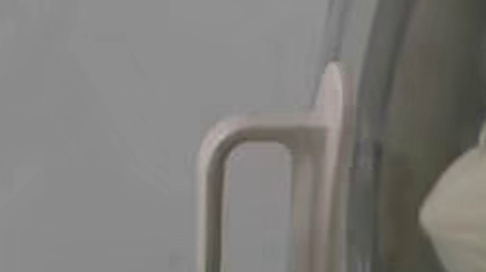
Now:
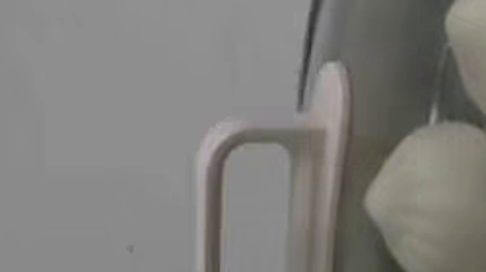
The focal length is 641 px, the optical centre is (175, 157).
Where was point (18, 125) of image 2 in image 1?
[62, 132]
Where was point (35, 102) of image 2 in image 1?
[80, 110]
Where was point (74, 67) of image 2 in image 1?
[119, 77]
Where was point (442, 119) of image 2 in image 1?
out of view
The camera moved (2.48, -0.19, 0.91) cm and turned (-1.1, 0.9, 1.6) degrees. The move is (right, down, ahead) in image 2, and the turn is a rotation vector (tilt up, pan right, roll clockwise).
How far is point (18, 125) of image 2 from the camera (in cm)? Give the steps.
Same point in image 1: (62, 132)
Lens distortion: small
Without the rotation = (62, 132) rotated by (1.1, -0.9, -1.6) degrees = (51, 123)
Disparity in x = 51 - 18 = 33 px
Pixels from centre = 51 - 175 = -124 px
Depth = (focal length · move right - pixels from centre · move ahead) / disparity = (641 · 2.48 - (-124) · 0.91) / 33 = (1589.68 - (-112.84)) / 33 = 1702.52 / 33 = 51.6 cm
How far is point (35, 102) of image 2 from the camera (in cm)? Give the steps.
Same point in image 1: (80, 110)
Lens distortion: small
Without the rotation = (80, 110) rotated by (1.1, -0.9, -1.6) degrees = (68, 100)
Disparity in x = 68 - 35 = 33 px
Pixels from centre = 68 - 175 = -107 px
Depth = (focal length · move right - pixels from centre · move ahead) / disparity = (641 · 2.48 - (-107) · 0.91) / 33 = (1589.68 - (-97.37)) / 33 = 1687.05 / 33 = 51.1 cm
